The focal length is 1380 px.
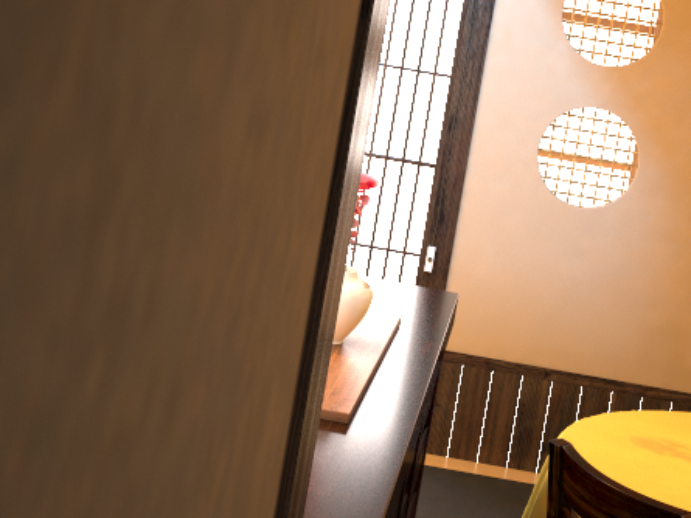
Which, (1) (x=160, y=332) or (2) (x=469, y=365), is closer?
(1) (x=160, y=332)

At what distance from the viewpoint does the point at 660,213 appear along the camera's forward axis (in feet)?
18.4

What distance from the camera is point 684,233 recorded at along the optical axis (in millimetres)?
5613

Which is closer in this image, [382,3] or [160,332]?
[160,332]

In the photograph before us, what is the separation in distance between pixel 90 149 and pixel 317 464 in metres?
1.67

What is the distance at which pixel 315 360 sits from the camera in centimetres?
183

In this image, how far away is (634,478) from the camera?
353 cm

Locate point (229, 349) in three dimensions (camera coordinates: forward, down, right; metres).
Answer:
(1.29, 0.08, -0.10)

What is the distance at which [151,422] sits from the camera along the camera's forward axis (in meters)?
1.04

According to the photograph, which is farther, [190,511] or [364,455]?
[364,455]

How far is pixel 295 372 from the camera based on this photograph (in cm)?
177

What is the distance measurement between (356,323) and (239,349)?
5.99 feet

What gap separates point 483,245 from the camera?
574 cm

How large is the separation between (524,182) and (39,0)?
5.11 m

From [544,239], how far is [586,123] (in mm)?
10793

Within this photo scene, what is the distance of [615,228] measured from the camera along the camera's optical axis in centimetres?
565

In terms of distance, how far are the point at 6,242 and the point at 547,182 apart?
15.9 metres

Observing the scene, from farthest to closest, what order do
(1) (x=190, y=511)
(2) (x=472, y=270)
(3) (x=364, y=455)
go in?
(2) (x=472, y=270), (3) (x=364, y=455), (1) (x=190, y=511)

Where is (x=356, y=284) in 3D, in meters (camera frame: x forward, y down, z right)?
(3.14, 0.06, 0.03)

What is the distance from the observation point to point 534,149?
5.65 metres

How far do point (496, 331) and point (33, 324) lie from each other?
511 cm

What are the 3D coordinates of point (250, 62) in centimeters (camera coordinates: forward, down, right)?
(113, -16, -8)

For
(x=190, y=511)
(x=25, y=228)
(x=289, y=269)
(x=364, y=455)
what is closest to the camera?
(x=25, y=228)
